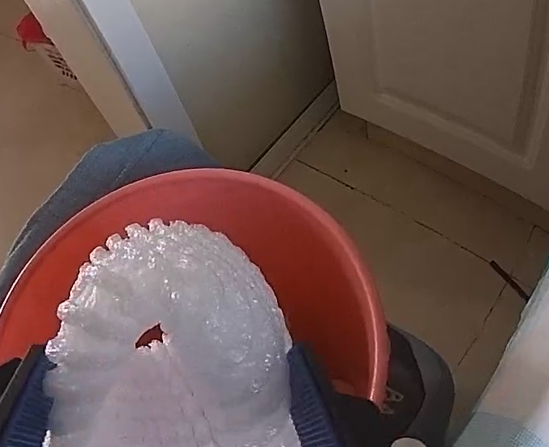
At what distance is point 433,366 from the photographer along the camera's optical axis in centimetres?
42.6

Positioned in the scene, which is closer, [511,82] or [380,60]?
[511,82]

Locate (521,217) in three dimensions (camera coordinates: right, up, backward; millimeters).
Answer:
(416, 10, -756)

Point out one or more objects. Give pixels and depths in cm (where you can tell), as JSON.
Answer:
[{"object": "white foam net", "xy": [170, 389]}, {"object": "pink bucket", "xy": [327, 276], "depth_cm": 26.1}]

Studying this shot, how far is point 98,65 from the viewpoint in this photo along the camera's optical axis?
0.576 meters

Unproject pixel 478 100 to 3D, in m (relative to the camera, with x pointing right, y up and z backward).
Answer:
(0.274, 0.158, -0.605)

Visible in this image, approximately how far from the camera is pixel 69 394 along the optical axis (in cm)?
11.2

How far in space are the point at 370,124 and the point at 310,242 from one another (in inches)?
26.17

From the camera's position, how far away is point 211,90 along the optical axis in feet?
2.306

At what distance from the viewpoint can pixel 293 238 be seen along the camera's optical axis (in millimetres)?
272

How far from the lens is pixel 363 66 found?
0.708 meters

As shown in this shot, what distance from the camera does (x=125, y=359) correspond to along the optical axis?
121mm

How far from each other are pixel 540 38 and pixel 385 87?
286mm

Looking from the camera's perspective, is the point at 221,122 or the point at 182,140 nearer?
the point at 182,140

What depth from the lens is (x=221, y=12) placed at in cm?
64.5

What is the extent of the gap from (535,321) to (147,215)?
0.740 feet

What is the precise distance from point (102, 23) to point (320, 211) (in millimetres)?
373

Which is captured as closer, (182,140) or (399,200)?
(182,140)
